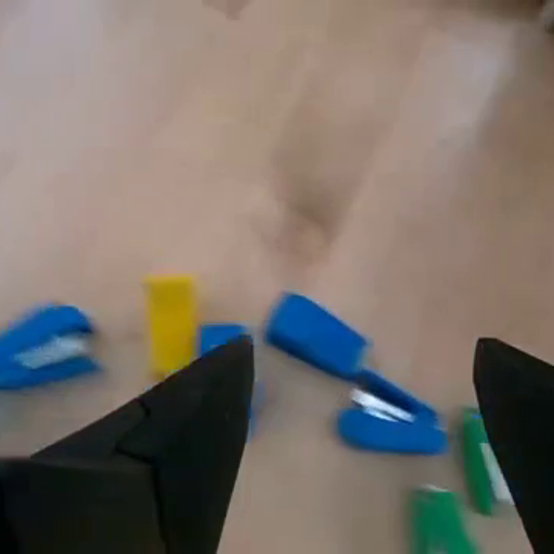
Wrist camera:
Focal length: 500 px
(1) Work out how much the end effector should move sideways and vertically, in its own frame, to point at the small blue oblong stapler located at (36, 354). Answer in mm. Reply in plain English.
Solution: It's 111 millimeters to the left and 30 millimeters down.
